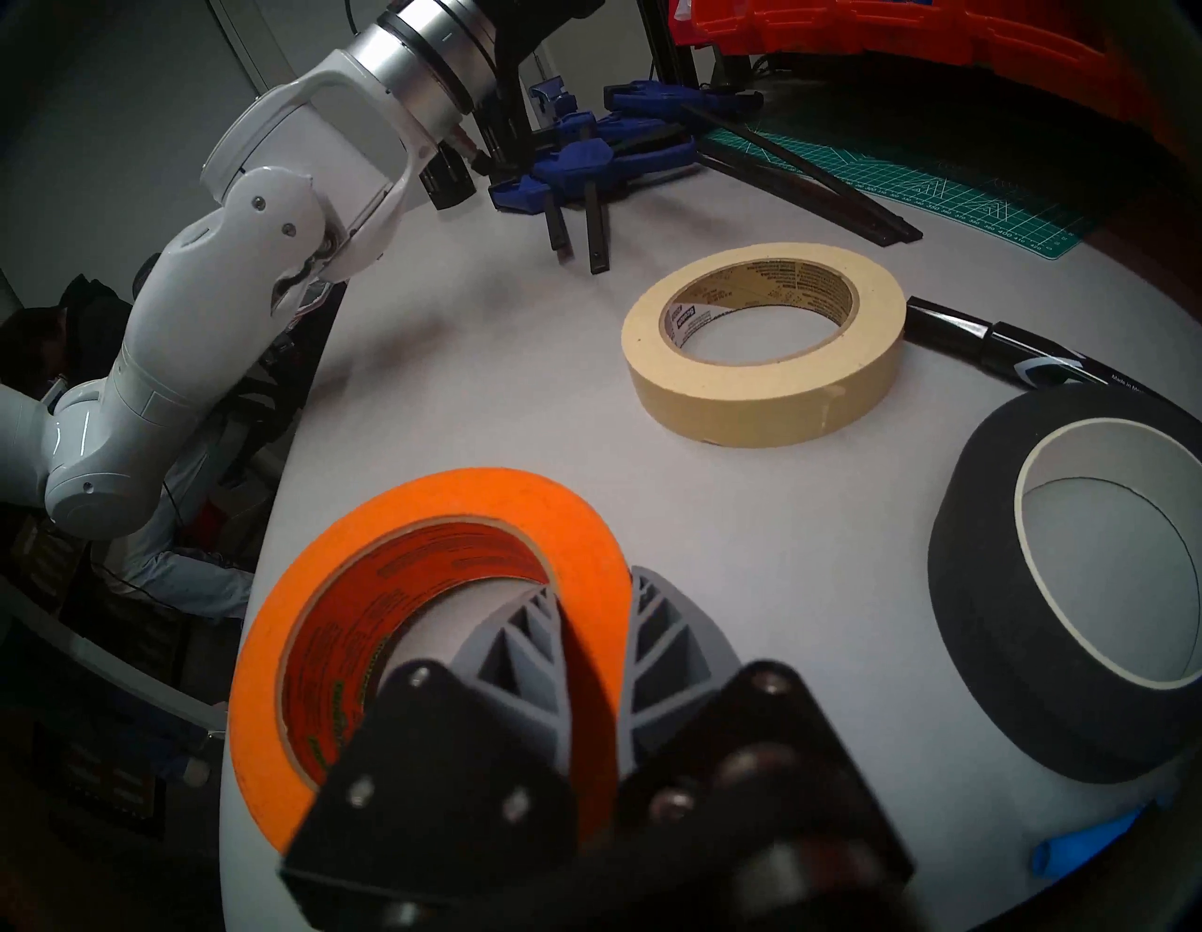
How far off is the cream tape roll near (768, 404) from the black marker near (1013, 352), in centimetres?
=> About 9.4 centimetres apart.
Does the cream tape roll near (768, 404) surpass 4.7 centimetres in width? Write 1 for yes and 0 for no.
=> 1
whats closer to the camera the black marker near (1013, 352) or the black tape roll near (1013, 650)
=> Going with the black tape roll.
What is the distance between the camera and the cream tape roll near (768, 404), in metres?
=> It's about 0.152 metres away.
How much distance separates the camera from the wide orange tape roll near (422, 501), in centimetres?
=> About 14.8 centimetres from the camera.
